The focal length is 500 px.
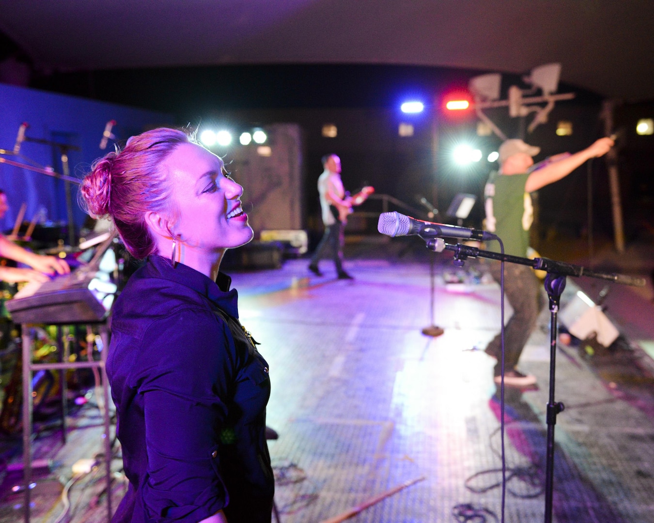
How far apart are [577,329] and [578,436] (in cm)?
177

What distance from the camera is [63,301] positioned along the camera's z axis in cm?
207

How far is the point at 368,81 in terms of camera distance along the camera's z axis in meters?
11.9

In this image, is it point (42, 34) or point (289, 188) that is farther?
point (289, 188)

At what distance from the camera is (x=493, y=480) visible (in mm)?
2537

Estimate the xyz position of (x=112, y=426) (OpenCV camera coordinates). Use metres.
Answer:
(-1.37, 1.05, 3.21)

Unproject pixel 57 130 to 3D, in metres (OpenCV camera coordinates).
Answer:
(-4.56, -2.21, 8.49)

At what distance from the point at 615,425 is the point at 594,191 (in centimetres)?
1267

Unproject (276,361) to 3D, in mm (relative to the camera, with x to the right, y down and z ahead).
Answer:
(-429, 851, 4250)

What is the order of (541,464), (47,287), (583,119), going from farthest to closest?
(583,119) → (541,464) → (47,287)

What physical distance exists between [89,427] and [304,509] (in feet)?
5.50

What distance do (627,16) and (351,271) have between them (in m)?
5.10

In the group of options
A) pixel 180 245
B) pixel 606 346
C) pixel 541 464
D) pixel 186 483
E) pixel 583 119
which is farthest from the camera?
pixel 583 119

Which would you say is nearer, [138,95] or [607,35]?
[607,35]

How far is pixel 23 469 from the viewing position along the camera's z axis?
248 cm

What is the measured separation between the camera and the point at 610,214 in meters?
13.6

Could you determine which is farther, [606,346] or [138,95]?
[138,95]

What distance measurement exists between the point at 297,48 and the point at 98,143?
13.8 ft

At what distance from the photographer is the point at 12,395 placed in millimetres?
3143

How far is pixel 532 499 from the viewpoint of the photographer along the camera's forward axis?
2.36m

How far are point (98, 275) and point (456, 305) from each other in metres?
4.36

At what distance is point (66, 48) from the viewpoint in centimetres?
857

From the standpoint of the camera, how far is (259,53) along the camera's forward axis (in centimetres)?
941
